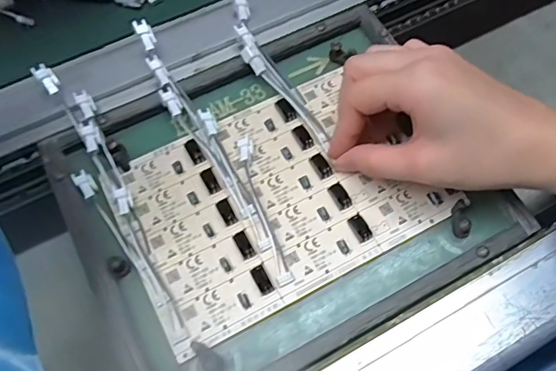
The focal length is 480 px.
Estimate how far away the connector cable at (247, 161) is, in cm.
28.7
